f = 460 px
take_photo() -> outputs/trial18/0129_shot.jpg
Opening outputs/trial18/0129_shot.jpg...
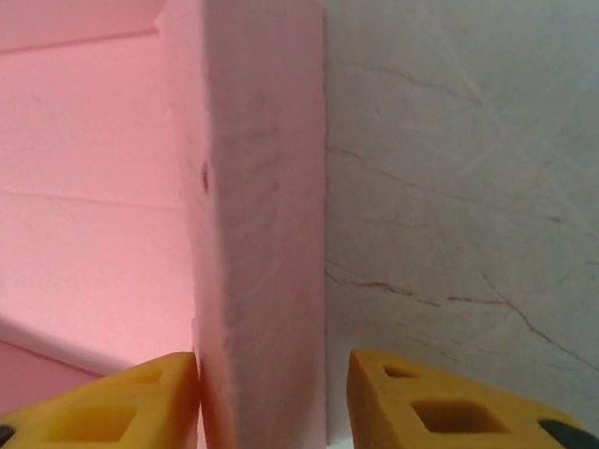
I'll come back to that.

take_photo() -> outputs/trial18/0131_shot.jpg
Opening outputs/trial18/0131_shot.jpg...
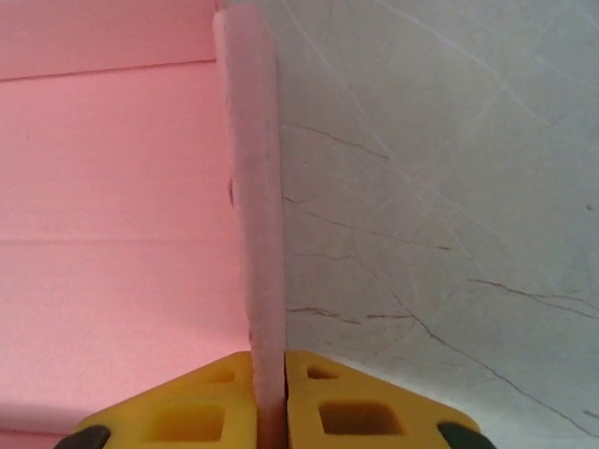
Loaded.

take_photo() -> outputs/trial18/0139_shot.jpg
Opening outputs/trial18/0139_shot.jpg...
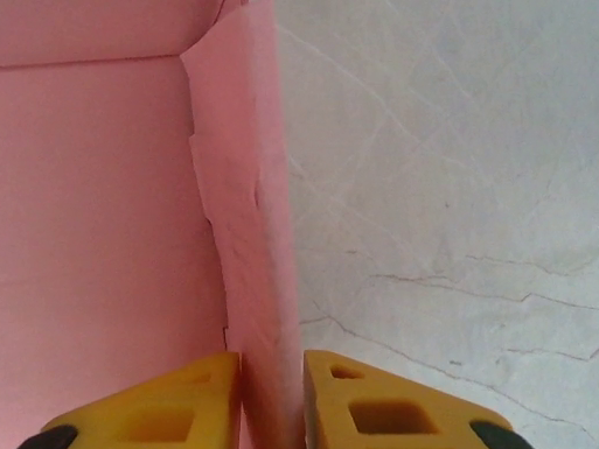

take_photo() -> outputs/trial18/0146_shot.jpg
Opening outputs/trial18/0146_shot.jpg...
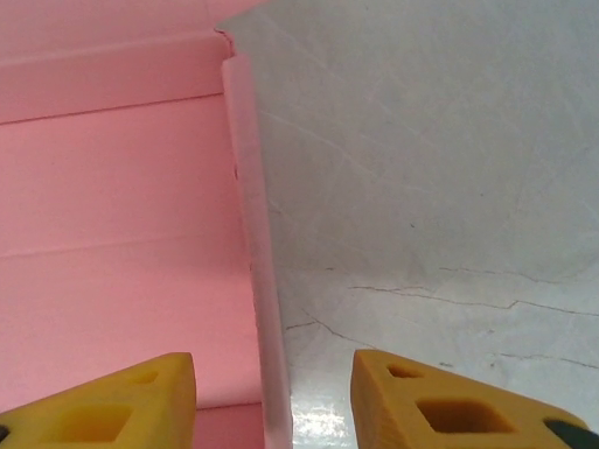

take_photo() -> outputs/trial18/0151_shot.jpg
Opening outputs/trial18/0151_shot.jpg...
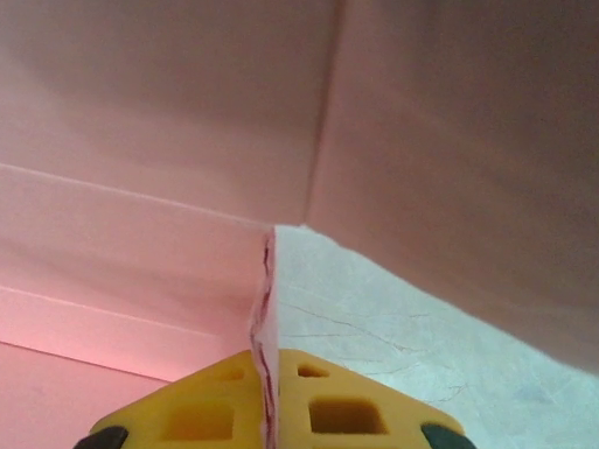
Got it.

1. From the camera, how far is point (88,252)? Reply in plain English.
Point (88,252) sits 92 mm from the camera.
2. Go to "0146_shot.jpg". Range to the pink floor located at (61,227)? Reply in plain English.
From the look of it, the pink floor located at (61,227) is 142 mm from the camera.
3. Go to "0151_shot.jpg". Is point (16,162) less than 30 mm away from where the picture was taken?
no
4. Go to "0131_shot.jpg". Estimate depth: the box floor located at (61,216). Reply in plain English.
From the lens, the box floor located at (61,216) is about 114 mm away.
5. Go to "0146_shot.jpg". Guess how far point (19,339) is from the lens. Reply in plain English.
The depth of point (19,339) is 146 mm.
